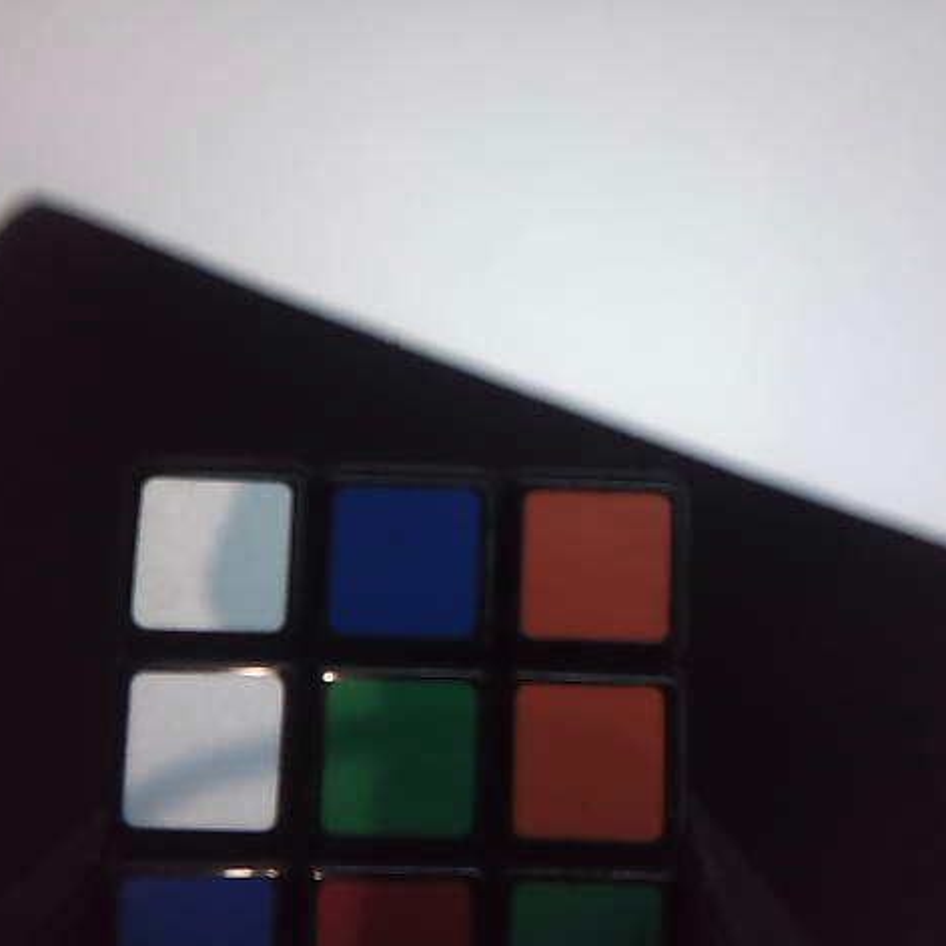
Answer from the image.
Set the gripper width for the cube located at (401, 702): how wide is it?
1.5 cm.
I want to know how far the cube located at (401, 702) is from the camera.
9.4 cm.
